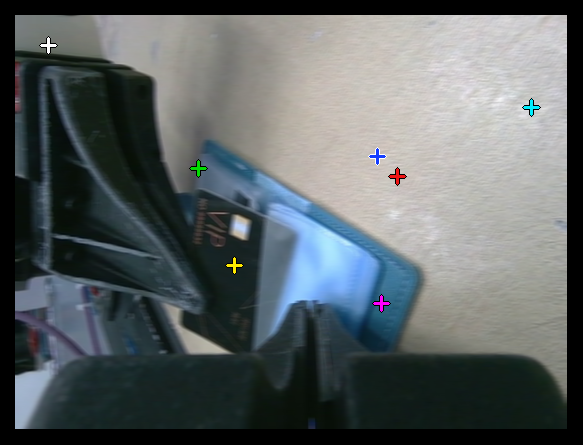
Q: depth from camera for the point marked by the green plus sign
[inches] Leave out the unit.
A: 9.8
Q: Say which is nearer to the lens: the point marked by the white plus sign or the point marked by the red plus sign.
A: point marked by the red plus sign
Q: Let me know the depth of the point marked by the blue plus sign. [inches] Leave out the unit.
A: 5.3
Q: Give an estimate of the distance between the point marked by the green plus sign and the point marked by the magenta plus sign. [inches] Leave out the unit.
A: 6.4
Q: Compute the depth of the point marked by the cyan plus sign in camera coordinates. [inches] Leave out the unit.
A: 3.7
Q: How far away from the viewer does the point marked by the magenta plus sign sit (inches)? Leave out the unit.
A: 5.3
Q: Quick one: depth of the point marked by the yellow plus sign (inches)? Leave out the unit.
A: 7.3
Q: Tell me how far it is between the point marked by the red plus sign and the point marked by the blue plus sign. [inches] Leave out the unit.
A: 0.5
